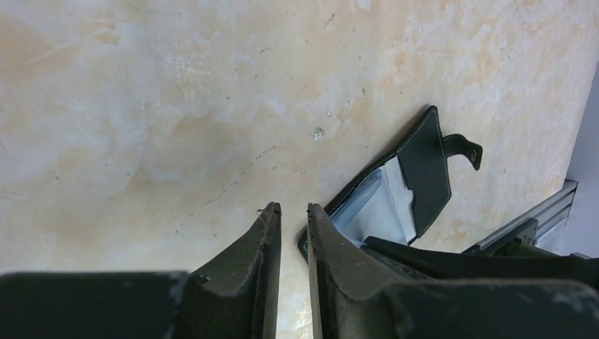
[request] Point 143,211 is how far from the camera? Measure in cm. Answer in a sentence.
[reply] Looking through the camera, point 143,211 is about 15.8 cm away.
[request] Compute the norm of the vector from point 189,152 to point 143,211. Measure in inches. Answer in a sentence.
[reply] Point 189,152 and point 143,211 are 1.3 in apart.
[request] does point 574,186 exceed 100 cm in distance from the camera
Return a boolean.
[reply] False
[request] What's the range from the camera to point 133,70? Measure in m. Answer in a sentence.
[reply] The camera is separated from point 133,70 by 0.140 m.
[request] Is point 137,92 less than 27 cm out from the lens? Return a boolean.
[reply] True
